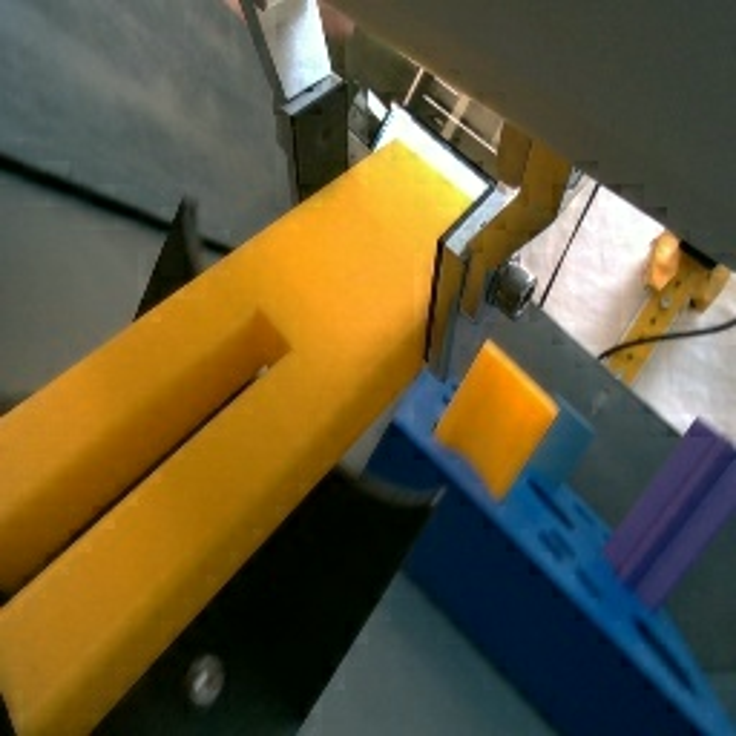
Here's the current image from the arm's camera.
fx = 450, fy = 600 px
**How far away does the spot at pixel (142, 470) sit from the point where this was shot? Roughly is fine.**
Roughly 11 centimeters from the viewpoint.

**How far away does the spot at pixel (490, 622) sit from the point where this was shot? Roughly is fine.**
Roughly 24 centimeters from the viewpoint.

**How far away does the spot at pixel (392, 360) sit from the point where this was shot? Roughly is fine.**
Roughly 12 centimeters from the viewpoint.

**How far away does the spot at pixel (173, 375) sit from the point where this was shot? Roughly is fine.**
Roughly 11 centimeters from the viewpoint.

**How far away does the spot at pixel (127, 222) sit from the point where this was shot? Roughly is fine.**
Roughly 33 centimeters from the viewpoint.

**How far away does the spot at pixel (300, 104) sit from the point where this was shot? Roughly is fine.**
Roughly 13 centimeters from the viewpoint.

